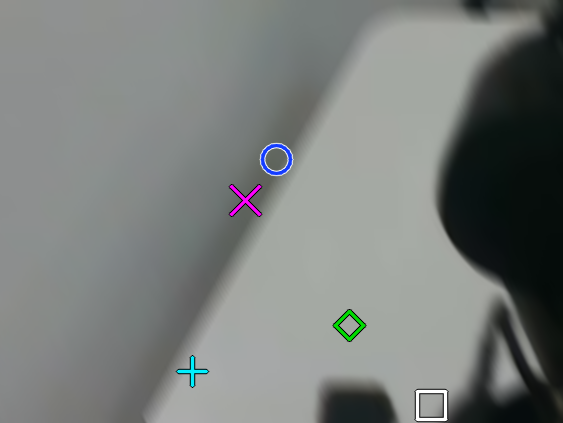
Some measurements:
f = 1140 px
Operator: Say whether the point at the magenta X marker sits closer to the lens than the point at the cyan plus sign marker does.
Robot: no
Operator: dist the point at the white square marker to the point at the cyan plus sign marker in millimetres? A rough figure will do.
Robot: 181 millimetres
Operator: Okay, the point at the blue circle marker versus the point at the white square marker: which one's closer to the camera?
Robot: the point at the white square marker
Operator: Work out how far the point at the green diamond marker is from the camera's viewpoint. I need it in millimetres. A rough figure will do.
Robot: 773 millimetres
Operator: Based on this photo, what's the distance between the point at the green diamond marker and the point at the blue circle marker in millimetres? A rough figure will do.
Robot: 357 millimetres
